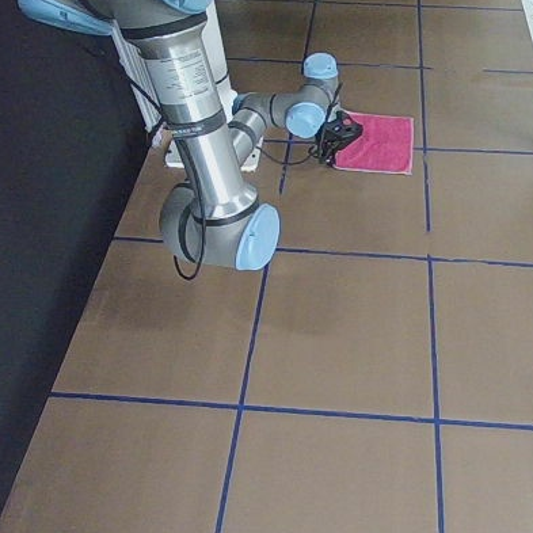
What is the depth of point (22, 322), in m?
1.069
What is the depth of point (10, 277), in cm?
101.4
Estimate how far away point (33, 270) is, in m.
1.094
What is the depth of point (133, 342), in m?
1.103
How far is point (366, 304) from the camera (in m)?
1.160
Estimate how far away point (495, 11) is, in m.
1.899
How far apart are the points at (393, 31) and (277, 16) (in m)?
0.440
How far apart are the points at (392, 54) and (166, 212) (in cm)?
116.7
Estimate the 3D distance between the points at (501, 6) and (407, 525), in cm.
187.1
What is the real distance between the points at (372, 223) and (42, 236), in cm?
77.5
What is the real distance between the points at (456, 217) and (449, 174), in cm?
16.2
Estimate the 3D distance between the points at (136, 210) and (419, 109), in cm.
89.5
